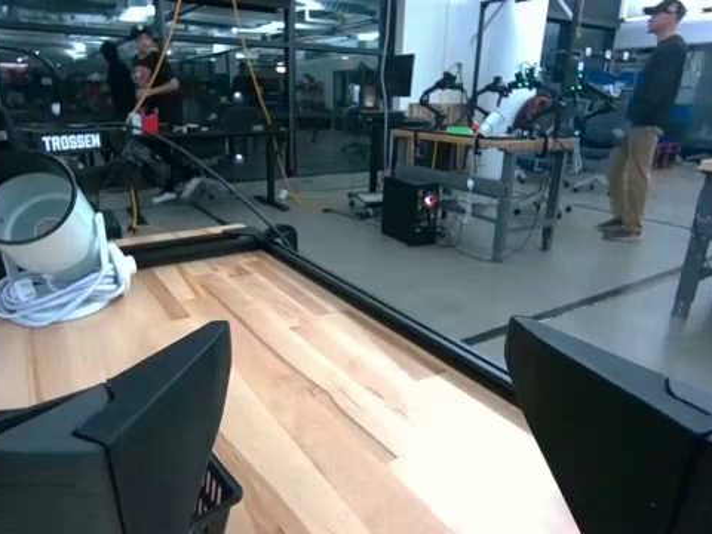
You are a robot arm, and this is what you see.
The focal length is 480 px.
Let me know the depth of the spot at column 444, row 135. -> 11.0 feet
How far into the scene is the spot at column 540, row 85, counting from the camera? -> 10.8 feet
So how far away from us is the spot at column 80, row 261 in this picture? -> 1.8 feet
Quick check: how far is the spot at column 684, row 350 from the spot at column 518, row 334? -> 9.2 feet
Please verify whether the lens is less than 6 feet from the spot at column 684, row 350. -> no
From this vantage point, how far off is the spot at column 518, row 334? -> 0.3 feet
